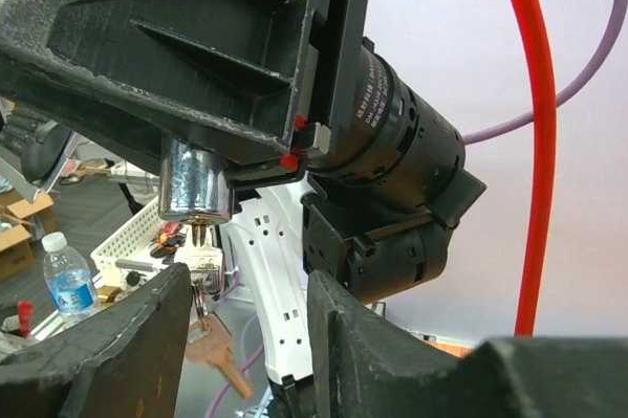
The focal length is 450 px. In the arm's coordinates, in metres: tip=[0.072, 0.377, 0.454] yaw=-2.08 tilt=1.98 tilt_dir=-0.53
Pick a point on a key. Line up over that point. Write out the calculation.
Key: at (197, 254)
Where the gripper would land: (247, 273)
Offset right in the picture ≈ -0.015 m
Offset up in the picture ≈ 0.001 m
Picture right, in the arm's axes = (cos(yaw), sin(yaw)) = (cos(-2.08), sin(-2.08)) = (-0.487, -0.873)
Picture up, in the arm's axes = (-sin(yaw), cos(yaw)) = (0.873, -0.487)
Move = offset right × picture right + offset up × picture up = -0.015 × (-0.487, -0.873) + 0.001 × (0.873, -0.487) = (0.008, 0.013) m
New position = tip + move = (0.072, 0.377) + (0.008, 0.013) = (0.080, 0.390) m
Length of the move = √(0.008² + 0.013²) = 0.015 m
Lined up already (within 0.02 m)? 0.015 < 0.02, so yes
